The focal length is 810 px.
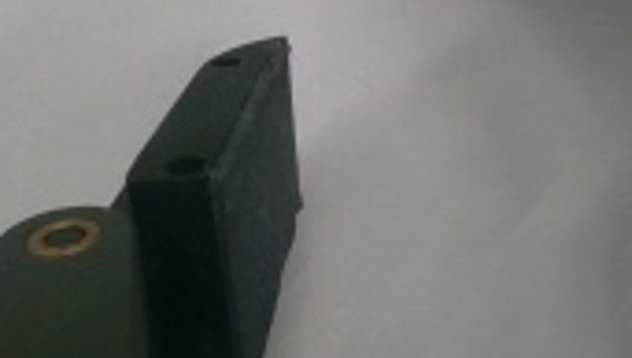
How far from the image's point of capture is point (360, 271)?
0.393 feet

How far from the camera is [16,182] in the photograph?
0.392 ft

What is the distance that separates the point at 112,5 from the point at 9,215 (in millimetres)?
37

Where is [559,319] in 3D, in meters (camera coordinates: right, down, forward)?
(0.037, 0.021, 0.120)

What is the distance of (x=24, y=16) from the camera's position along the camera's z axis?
0.130m

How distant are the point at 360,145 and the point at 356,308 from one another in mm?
26

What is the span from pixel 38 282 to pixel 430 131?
75mm

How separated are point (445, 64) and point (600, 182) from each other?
0.108ft

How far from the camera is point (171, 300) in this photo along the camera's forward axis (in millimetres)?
79

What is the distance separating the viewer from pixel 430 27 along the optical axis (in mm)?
138

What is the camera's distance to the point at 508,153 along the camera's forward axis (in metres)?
0.130

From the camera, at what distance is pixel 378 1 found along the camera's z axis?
138 mm

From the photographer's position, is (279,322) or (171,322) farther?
(279,322)

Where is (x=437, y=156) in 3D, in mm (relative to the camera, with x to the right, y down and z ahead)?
(20, -4, 128)

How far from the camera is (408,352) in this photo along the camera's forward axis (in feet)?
0.381

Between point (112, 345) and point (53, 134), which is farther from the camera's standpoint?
point (53, 134)

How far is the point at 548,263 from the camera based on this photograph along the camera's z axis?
12.3cm

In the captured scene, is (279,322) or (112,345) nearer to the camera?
(112,345)

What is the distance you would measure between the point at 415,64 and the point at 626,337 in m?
0.055

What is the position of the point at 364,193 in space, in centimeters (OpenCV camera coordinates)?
(0.8, 0.2, 12.5)
